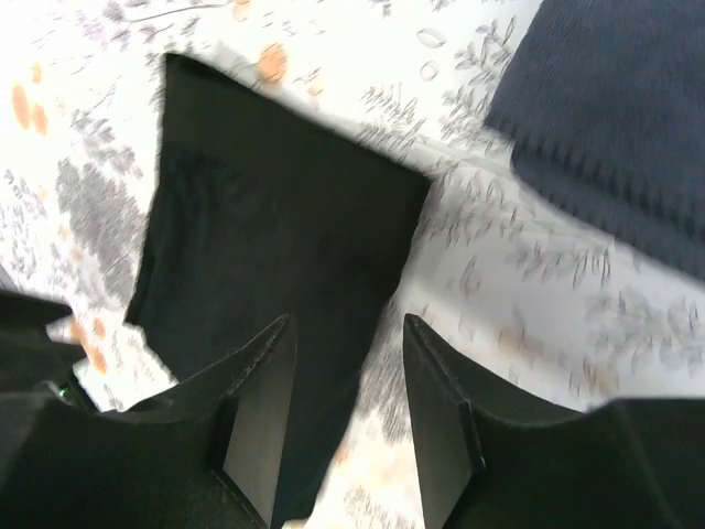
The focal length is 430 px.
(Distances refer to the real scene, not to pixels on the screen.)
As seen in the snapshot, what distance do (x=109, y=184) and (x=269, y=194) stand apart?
0.180 meters

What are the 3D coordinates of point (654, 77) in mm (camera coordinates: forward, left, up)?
(110, -77, 49)

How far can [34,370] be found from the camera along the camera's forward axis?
0.231 meters

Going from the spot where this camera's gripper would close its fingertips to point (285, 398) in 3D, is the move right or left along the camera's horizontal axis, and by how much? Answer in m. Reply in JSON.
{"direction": "left", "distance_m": 0.018}

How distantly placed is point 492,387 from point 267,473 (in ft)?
0.186

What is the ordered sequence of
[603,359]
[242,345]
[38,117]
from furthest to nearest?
1. [38,117]
2. [242,345]
3. [603,359]

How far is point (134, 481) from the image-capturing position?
0.048m

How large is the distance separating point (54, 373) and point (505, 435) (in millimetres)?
267

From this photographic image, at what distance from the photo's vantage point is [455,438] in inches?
2.90

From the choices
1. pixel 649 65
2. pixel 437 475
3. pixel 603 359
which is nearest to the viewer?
pixel 437 475

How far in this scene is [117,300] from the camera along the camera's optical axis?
356 millimetres

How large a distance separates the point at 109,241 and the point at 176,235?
10.9 cm

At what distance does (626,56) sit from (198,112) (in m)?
0.189

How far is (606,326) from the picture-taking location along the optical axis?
14.5cm

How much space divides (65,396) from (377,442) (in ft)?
1.299

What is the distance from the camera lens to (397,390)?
204 millimetres

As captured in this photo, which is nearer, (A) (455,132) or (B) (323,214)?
(A) (455,132)

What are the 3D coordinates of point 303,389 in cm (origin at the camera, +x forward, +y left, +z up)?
(22.9, 2.6, -6.4)

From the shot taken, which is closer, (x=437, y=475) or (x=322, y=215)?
(x=437, y=475)

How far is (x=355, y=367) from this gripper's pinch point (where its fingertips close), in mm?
71

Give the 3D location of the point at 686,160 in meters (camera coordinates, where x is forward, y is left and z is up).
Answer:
(0.112, -0.087, 0.029)

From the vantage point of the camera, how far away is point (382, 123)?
17.8 cm

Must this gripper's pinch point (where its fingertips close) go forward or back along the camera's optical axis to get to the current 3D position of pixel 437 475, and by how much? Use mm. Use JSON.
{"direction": "back", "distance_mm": 61}

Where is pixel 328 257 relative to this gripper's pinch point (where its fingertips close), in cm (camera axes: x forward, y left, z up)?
(5.1, 1.0, 2.5)

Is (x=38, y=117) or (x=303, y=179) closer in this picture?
(x=303, y=179)

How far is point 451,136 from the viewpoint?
16.2 centimetres

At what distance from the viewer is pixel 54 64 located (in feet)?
1.093
